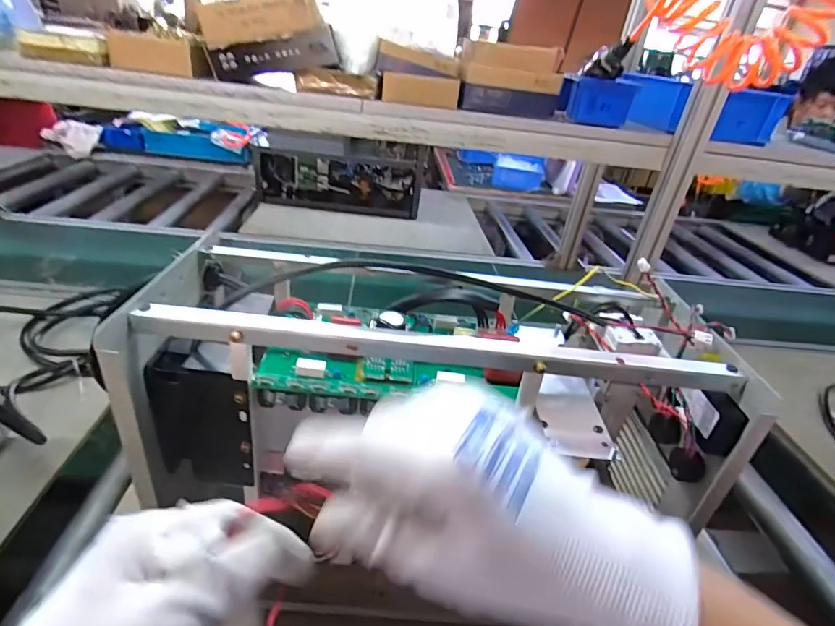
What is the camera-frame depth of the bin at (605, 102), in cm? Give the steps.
Edge pixels: (561, 97), (632, 103)
True span parallel to the image plane ≈ 12.7 cm
Apparent span = √((632 - 561)² + (103 - 97)²) = 71 px
Focal length ≈ 460 px
Depth = focal length × true span / apparent span = 460 × 12.7 / 71 = 82.3 cm
